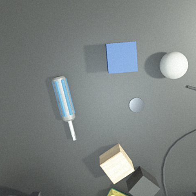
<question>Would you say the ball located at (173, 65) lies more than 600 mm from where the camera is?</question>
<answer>no</answer>
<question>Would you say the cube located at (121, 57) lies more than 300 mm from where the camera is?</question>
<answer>yes</answer>
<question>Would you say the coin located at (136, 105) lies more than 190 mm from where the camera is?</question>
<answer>yes</answer>
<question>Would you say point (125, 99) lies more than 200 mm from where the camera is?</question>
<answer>yes</answer>
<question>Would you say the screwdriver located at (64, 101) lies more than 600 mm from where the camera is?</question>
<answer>no</answer>
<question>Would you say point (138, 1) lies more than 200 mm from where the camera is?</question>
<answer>yes</answer>
